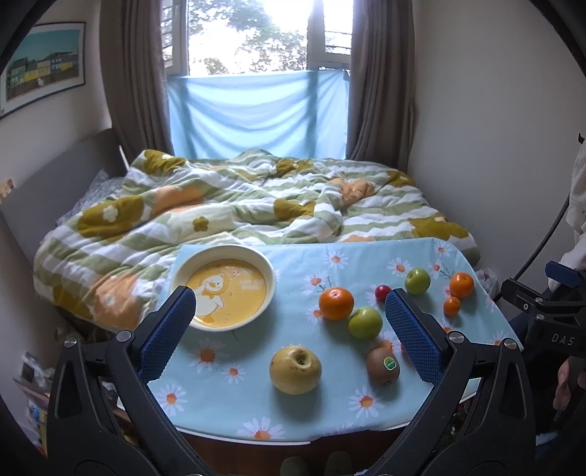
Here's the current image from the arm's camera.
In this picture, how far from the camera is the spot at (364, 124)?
~136 centimeters
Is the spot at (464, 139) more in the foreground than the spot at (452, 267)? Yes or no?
No
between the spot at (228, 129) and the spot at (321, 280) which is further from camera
The spot at (228, 129)
